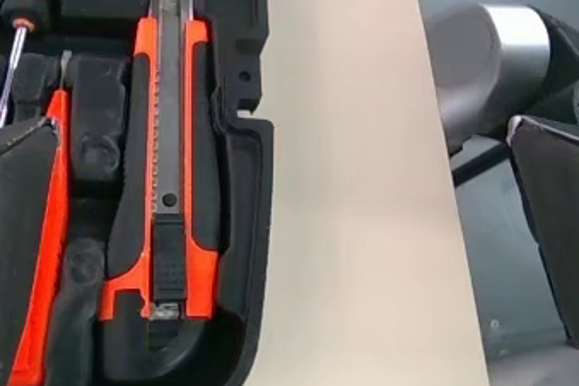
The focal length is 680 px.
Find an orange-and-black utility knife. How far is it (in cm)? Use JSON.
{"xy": [157, 301], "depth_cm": 21.9}
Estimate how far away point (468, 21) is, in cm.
43.2
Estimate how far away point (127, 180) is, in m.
0.240
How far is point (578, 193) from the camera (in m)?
0.085
